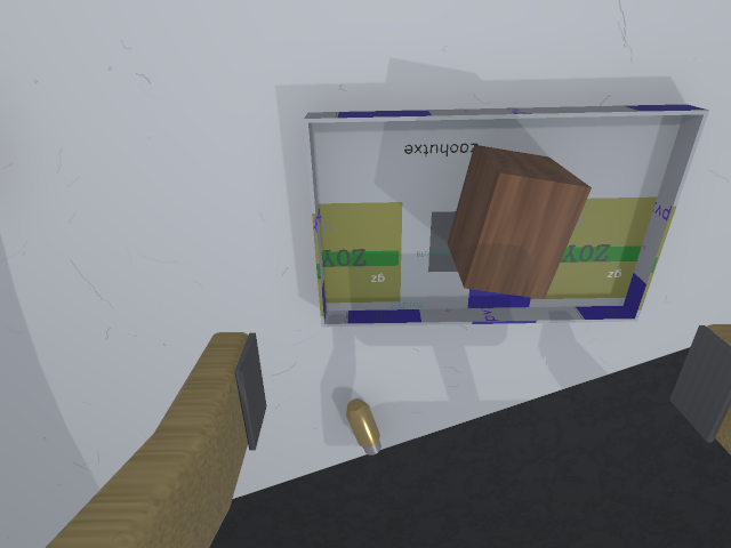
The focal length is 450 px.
> Let me know the depth of the tray at [417, 191].
25.5 centimeters
> what depth is the spot at [252, 502] at
165.2 centimeters
> Out of the plug at [363, 426] and the spot at [120, 66], which one is the farther away?
the plug at [363, 426]
> Taking 30 centimeters as the threshold, is the block at [514, 222] beyond it from the camera?
no
> what is distance of the spot at [130, 74] to the camera
22.8 centimeters
> Quick one: the spot at [637, 354] or the spot at [251, 40], which is farther out from the camera?
the spot at [637, 354]
> distance from the block at [514, 222] to the plug at [363, 426]?
19.5 centimeters
> Need depth of the spot at [637, 421] from the camera.
144.5 centimeters
